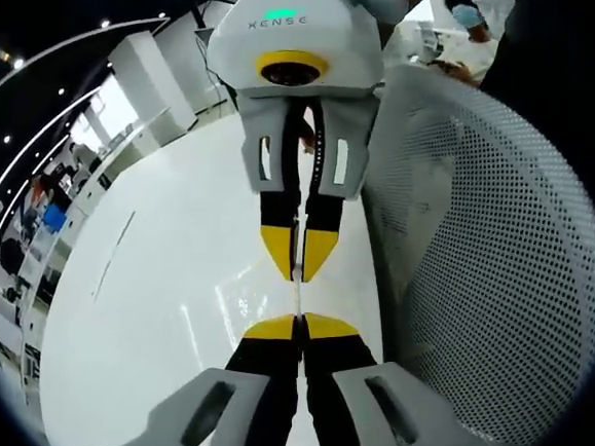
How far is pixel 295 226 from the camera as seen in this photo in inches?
5.75

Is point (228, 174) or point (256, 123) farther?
point (228, 174)

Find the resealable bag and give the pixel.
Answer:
(298, 295)

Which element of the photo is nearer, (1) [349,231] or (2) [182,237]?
(1) [349,231]

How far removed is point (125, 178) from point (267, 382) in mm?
1179

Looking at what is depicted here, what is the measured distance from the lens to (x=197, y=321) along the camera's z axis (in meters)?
0.234

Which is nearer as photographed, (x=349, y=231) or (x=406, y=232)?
(x=406, y=232)

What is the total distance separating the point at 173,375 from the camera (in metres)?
0.189

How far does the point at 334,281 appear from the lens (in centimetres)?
22.0

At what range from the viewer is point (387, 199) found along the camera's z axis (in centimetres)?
23.1

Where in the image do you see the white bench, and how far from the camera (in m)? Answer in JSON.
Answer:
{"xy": [164, 306], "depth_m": 0.262}

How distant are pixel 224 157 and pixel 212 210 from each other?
0.187 m

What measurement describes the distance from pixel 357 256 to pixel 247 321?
14.0 centimetres

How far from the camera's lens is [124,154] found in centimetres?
230.4

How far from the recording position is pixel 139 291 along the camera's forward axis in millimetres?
298

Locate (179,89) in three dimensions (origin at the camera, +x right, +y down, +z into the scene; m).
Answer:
(-2.507, -2.794, 3.482)

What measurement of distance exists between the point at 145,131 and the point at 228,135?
3024 mm

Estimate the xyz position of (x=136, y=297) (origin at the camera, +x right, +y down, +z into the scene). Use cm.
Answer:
(-28.4, 13.5, 29.1)

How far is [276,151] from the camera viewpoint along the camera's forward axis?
0.413ft
